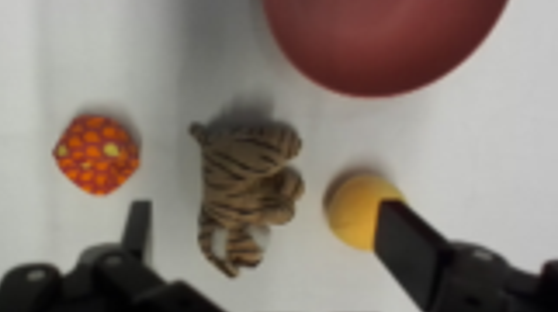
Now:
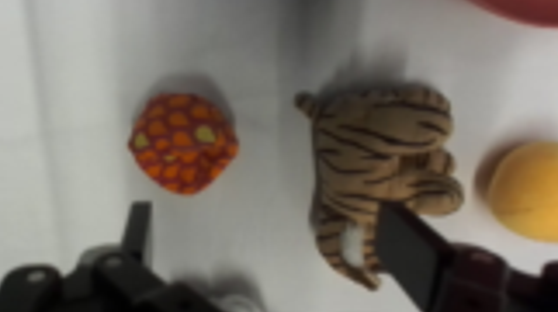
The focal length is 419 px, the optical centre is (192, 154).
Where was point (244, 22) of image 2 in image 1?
[152, 66]
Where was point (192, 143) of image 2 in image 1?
[101, 156]
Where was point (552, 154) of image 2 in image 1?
[368, 184]
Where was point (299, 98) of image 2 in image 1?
[192, 127]
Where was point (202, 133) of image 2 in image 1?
[109, 149]
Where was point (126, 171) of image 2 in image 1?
[50, 174]
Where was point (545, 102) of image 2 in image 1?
[372, 145]
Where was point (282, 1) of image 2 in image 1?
[181, 53]
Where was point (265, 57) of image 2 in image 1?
[167, 93]
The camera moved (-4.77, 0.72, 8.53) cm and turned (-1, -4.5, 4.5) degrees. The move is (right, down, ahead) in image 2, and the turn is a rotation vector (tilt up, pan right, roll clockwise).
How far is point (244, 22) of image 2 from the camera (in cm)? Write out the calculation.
In image 1: (152, 66)
Lens distortion: small
Corrected for the turn = (152, 66) rotated by (1, 4.5, -4.5) degrees = (178, 61)
Shift in x = 178 - 244 = -66 px
Pixels from centre = 178 - 192 = -14 px
Depth = (focal length * move right - pixels from centre * move ahead) / shift = (419 * (-4.77) - (-14) * 8.53) / (-66) = (-1998.63 - (-119.42)) / (-66) = -1879.21 / (-66) = 28.5 cm
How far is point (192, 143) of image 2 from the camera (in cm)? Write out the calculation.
In image 1: (101, 156)
Lens distortion: small
Corrected for the turn = (101, 156) rotated by (1, 4.5, -4.5) degrees = (135, 154)
Shift in x = 135 - 192 = -57 px
Pixels from centre = 135 - 192 = -57 px
Depth = (focal length * move right - pixels from centre * move ahead) / shift = (419 * (-4.77) - (-57) * 8.53) / (-57) = (-1998.63 - (-486.21)) / (-57) = -1512.42 / (-57) = 26.5 cm
